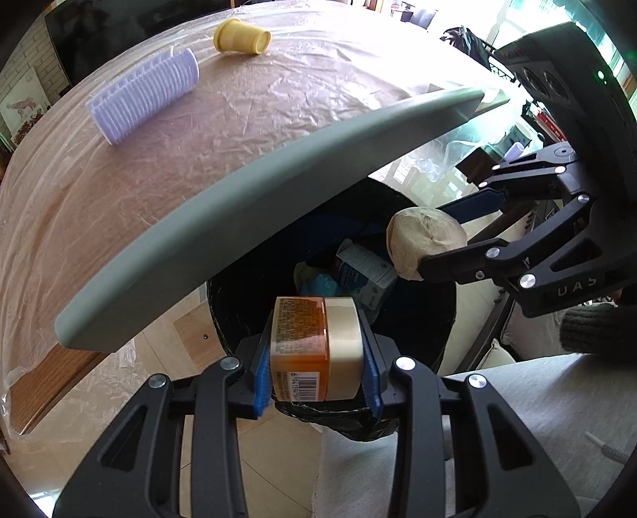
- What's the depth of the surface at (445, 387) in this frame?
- Estimated at 6.6cm.
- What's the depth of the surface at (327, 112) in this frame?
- Estimated at 11.3cm.
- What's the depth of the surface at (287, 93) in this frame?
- Estimated at 11.8cm.
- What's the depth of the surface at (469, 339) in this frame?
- Estimated at 76.7cm.
